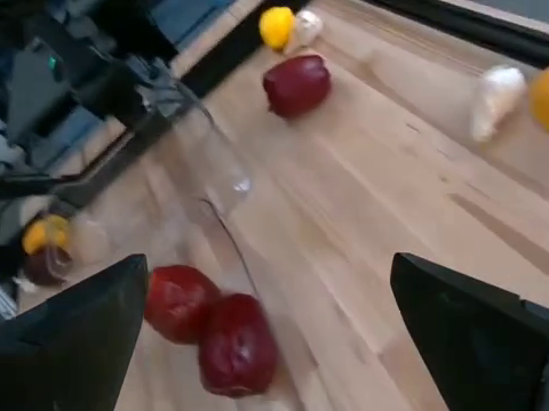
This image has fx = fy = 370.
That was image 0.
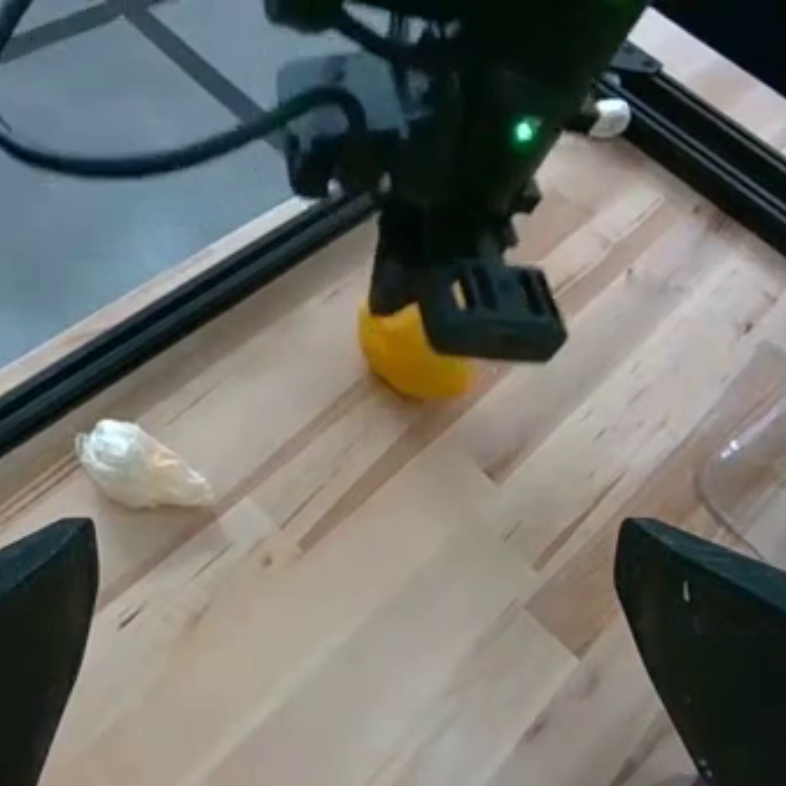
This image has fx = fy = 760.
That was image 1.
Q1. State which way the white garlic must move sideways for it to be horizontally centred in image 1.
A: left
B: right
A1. B

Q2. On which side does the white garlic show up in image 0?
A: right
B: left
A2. A

